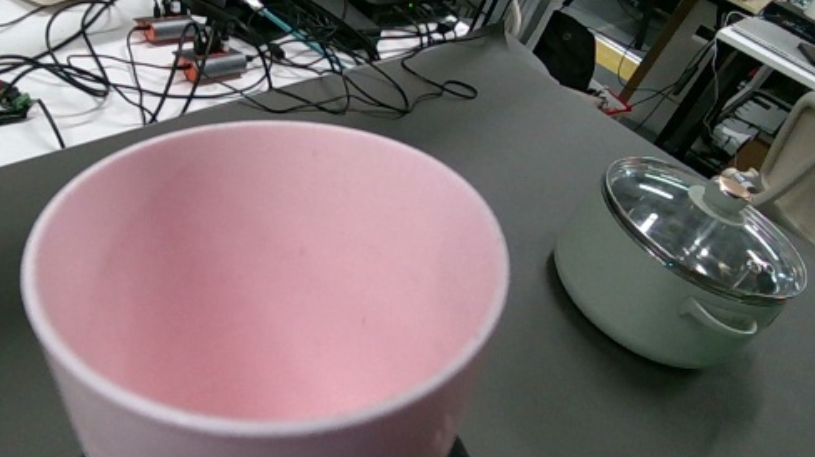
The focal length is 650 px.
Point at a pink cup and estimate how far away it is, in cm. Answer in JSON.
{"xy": [264, 302], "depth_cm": 14.2}
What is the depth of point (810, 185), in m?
1.326
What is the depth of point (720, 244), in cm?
68.9
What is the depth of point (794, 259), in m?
0.715
